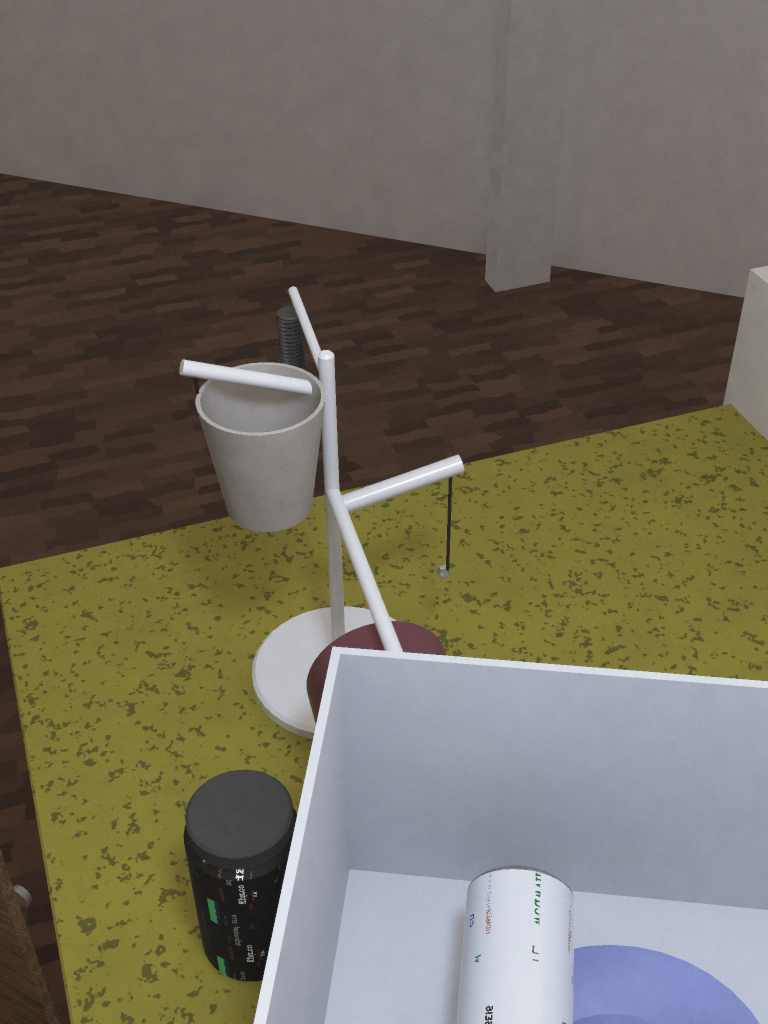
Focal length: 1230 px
estimated width of the cup at pixel 264,461 (inches) = 2.9
the cup at pixel 264,461 major axis length (inches) = 4.5
